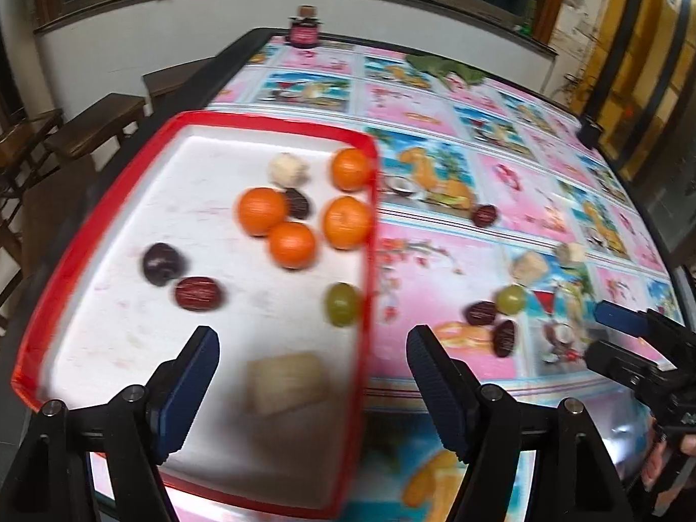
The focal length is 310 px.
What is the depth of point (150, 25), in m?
1.025
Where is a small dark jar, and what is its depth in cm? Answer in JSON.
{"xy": [305, 29], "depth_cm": 49.1}
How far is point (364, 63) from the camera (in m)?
0.493
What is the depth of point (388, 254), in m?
0.231
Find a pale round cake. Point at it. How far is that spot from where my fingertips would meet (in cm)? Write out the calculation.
Where the fingertips would meet: pixel (312, 329), depth ≈ 13.1 cm
Pale round cake: pixel (287, 168), depth ≈ 23.8 cm
Forward = object depth − fingertip depth = 23.8 − 13.1 = 10.7 cm
Right of the fingertips ≈ -2.0 cm
Down from the fingertips ≈ -9.7 cm
Distance = √(forward² + right² + down²) = √(10.7² + (-2.0)² + (-9.7)²) = 14.6 cm
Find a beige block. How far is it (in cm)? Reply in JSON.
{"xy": [288, 384], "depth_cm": 14.0}
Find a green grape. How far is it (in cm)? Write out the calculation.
Position in the image: (342, 303)
Edge pixels: (342, 282), (342, 327)
Apparent size = 327 − 282 = 45 px
Physical size ≈ 2.7 cm
Depth = focal length × physical size ÷ apparent size = 310 × 2.7 ÷ 45 = 18.6 cm
